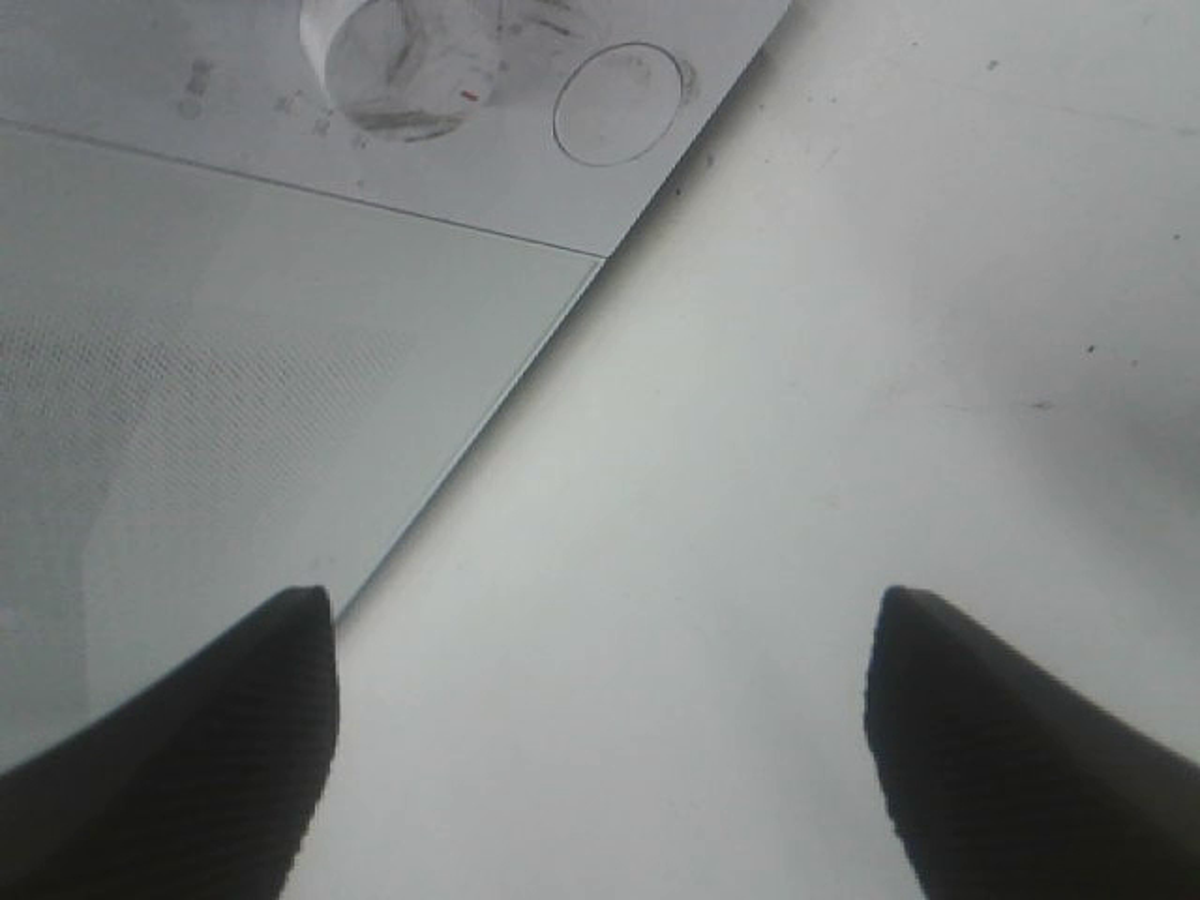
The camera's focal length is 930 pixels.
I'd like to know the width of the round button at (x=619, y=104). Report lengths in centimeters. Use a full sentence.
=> The true width of the round button at (x=619, y=104) is 3.5 centimeters.
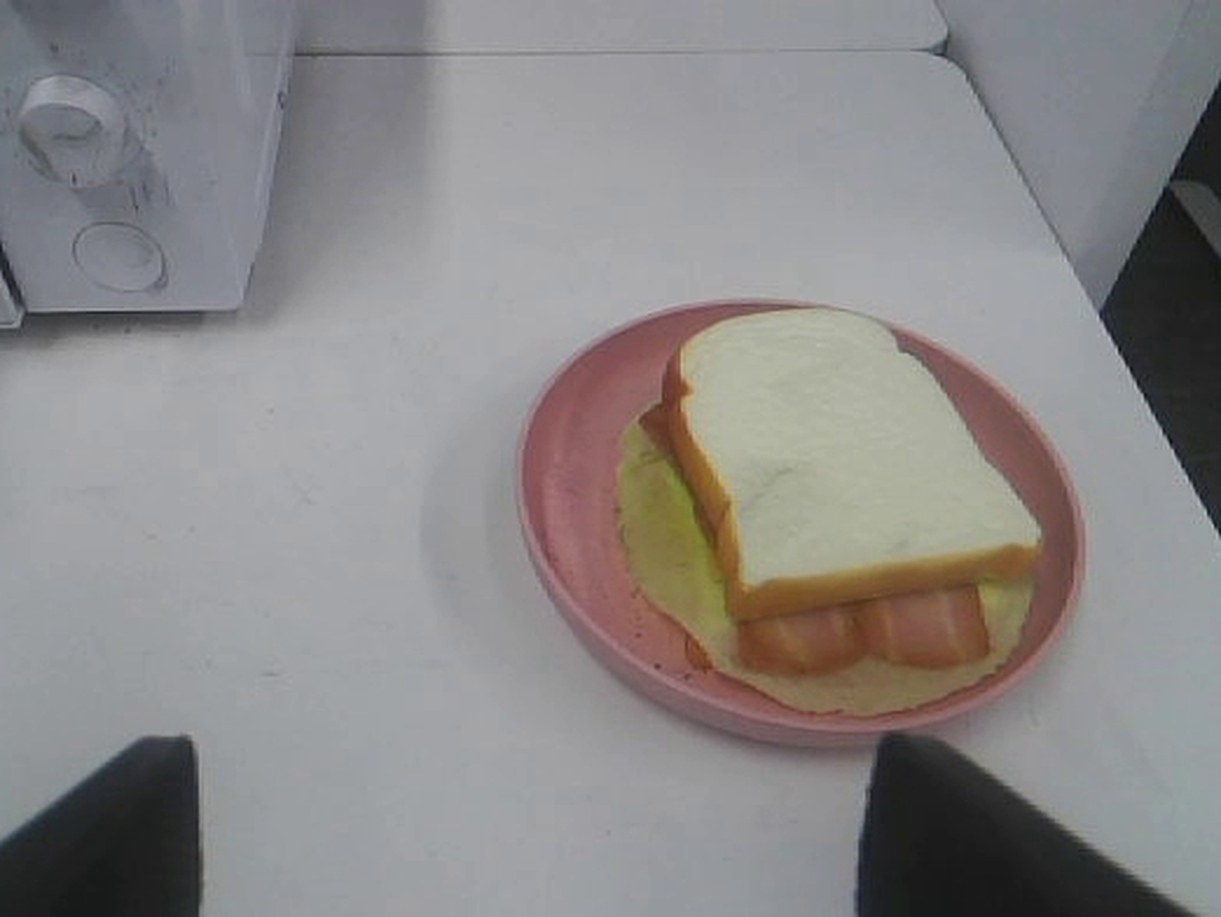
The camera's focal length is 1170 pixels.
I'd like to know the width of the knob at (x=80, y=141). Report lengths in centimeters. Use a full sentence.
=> The true width of the knob at (x=80, y=141) is 3.7 centimeters.
